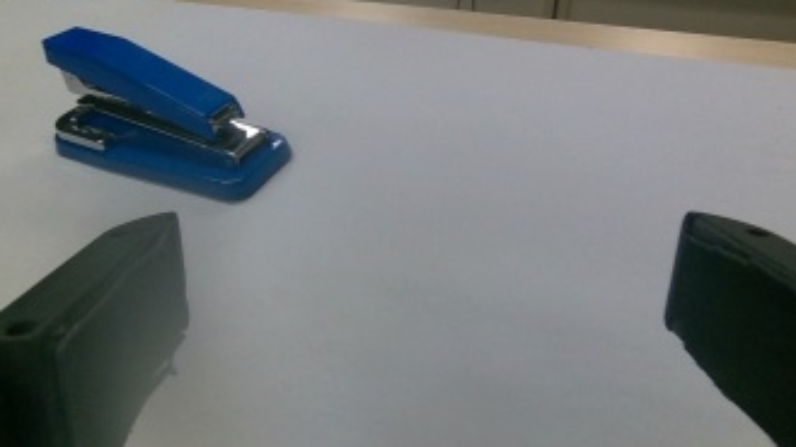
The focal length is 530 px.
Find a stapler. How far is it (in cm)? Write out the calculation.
Location: (158, 129)
Opposite edges: (143, 177), (176, 66)
Size in pixels = sqrt((176 - 143)**2 + (177 - 66)**2) = 116 px
Actual size ~ 5.8 cm
Depth = focal length * actual size / size in pixels = 530 * 5.8 / 116 = 26.5 cm
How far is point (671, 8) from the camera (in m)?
1.307
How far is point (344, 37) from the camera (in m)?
0.394
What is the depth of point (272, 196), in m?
0.250
